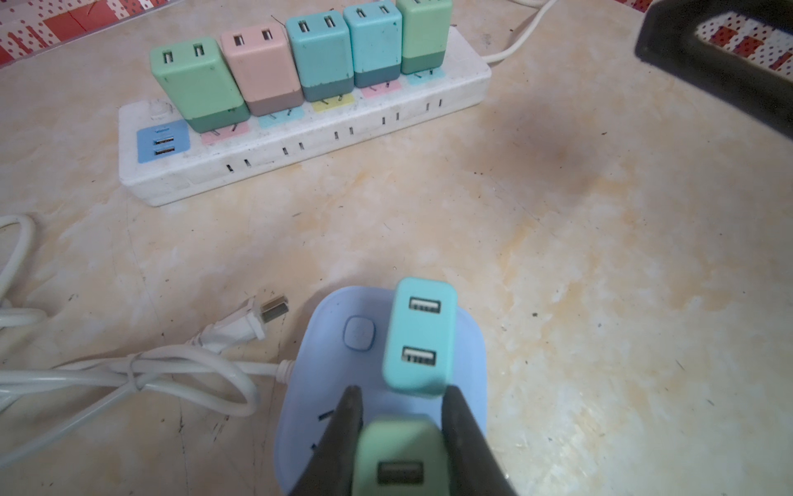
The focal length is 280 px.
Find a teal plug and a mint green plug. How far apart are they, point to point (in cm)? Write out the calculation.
Teal plug: pixel (418, 335), depth ≈ 10.6 cm
Mint green plug: pixel (399, 455), depth ≈ 6.6 cm
Offset across the image ≈ 1.6 cm
Depth offset = 10.6 - 6.6 = 4.0 cm
Distance = sqrt(offset across the image^2 + depth offset^2) = sqrt(1.6^2 + 4.0^2) = 4.3 cm
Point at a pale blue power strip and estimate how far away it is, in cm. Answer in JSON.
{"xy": [326, 369], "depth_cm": 14.1}
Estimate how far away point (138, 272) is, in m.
0.191
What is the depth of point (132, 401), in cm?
15.8
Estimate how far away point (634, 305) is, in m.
0.191
